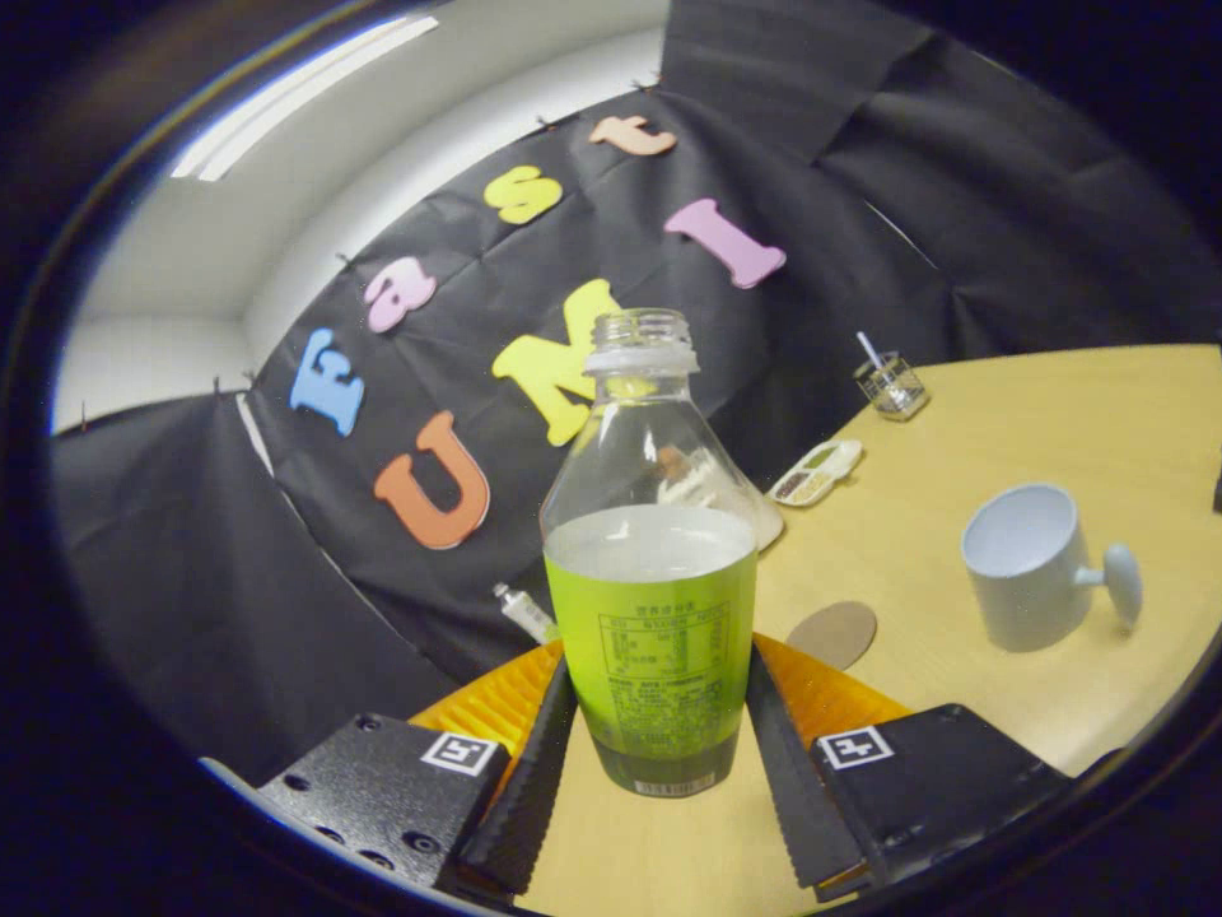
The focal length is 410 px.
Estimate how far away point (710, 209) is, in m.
0.81
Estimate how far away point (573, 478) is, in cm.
10.9
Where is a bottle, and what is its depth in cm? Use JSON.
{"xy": [648, 549], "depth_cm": 9.6}
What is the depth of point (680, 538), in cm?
9.8
